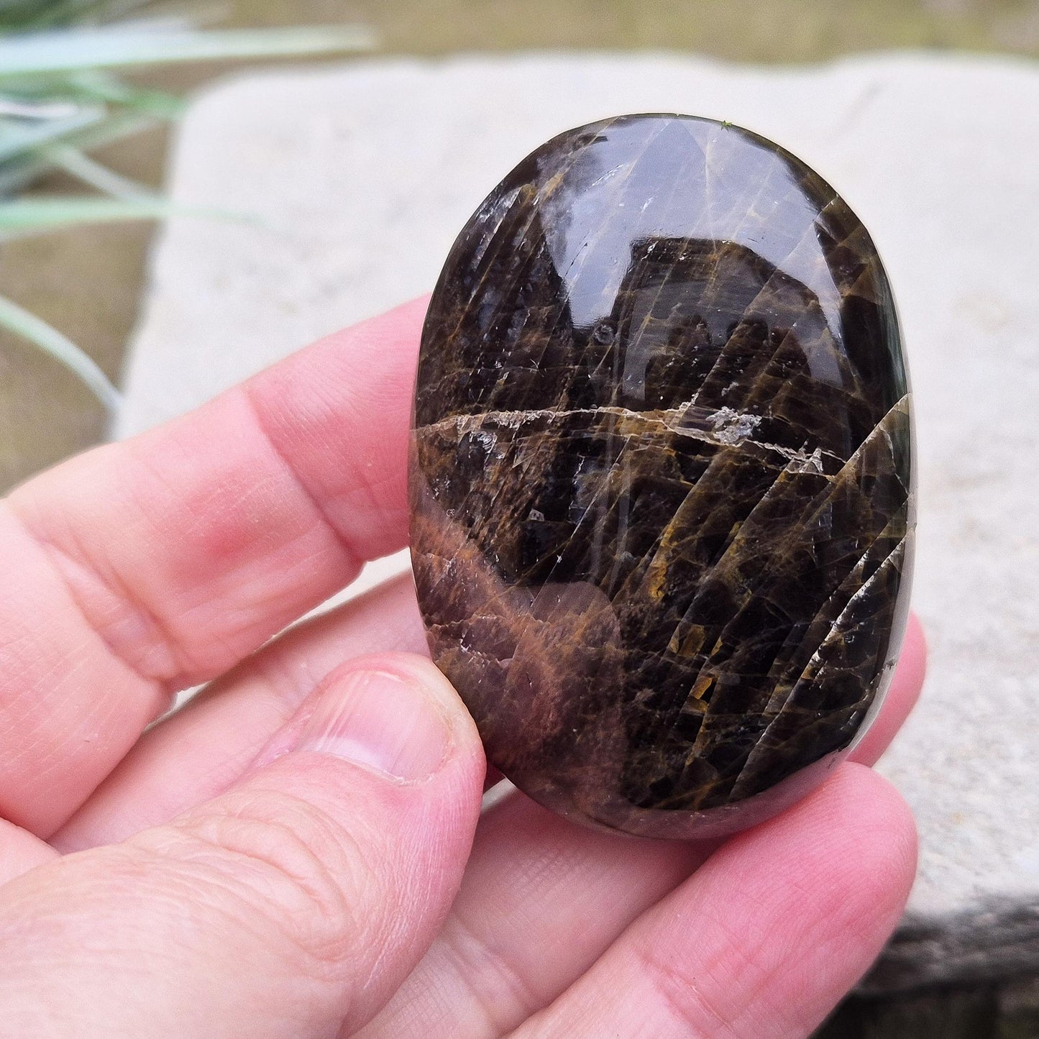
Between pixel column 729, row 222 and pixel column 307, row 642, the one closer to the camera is pixel column 729, row 222.
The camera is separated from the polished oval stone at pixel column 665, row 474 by 14.4cm.
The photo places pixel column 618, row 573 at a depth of 14.5cm.
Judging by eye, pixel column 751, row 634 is 14.4cm from the camera.
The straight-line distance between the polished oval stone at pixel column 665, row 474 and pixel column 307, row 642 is 5.4cm.
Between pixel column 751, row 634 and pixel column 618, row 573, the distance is 1.3cm.
